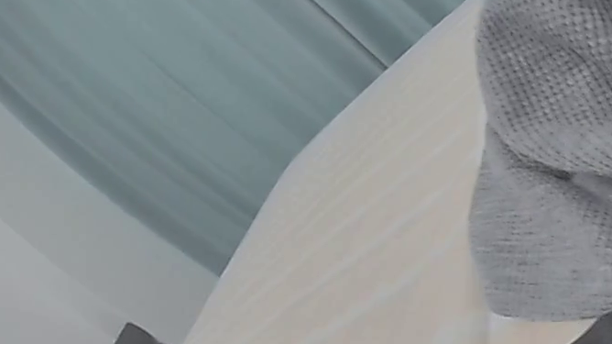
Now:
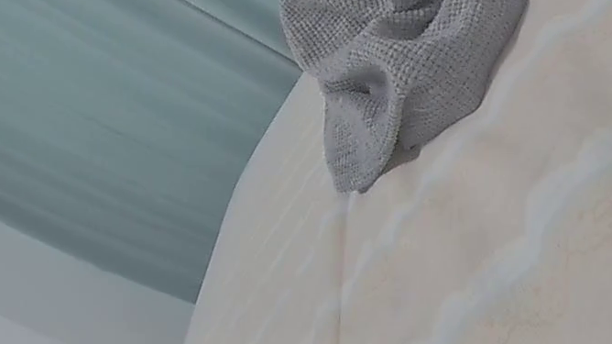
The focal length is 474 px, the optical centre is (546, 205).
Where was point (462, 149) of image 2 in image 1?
out of view
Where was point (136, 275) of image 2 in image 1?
[165, 227]
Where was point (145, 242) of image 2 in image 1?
[181, 198]
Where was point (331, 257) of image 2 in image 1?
out of view
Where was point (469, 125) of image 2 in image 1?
out of view
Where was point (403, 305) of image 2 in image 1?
out of view
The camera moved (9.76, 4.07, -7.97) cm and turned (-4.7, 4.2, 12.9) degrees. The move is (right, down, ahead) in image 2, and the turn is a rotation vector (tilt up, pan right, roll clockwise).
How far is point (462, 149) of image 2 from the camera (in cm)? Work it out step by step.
Same point in image 1: out of view, so can't triangulate
Depth by eye ≈ 19.6 cm
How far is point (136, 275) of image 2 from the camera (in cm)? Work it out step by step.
Same point in image 1: (165, 227)
Lens distortion: too large to triangulate
Depth by eye ≈ 204.6 cm
